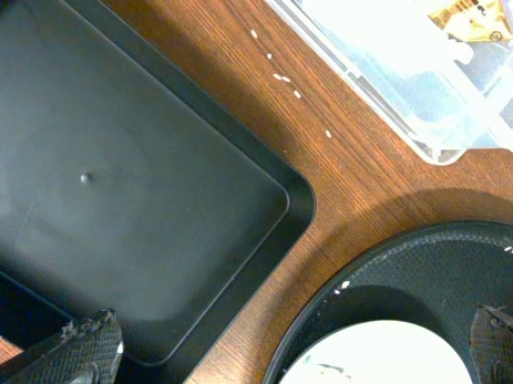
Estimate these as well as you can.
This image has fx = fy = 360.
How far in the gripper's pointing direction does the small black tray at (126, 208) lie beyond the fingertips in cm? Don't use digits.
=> fifteen centimetres
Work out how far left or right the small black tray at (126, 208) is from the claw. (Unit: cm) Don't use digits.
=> twelve centimetres left
